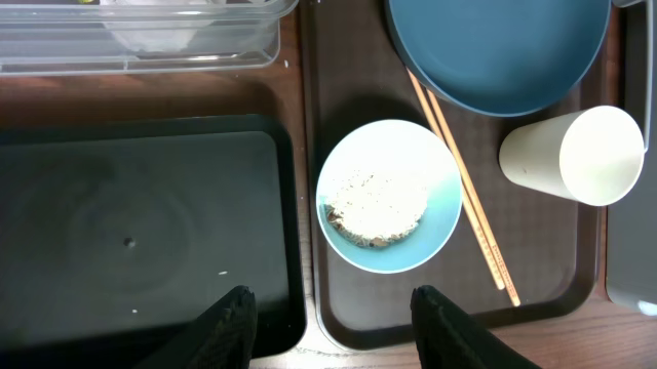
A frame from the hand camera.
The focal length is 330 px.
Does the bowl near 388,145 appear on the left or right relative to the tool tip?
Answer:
right
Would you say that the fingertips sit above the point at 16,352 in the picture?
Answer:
yes
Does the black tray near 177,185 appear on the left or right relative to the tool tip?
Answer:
left
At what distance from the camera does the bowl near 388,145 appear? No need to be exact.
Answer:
approx. 280mm
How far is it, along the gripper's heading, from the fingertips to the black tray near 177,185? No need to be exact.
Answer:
approx. 172mm
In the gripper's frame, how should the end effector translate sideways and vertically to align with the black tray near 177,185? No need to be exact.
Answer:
left 125mm / down 47mm
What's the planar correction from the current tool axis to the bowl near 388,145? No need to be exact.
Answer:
right 48mm / down 21mm
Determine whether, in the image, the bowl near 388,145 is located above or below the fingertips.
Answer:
above
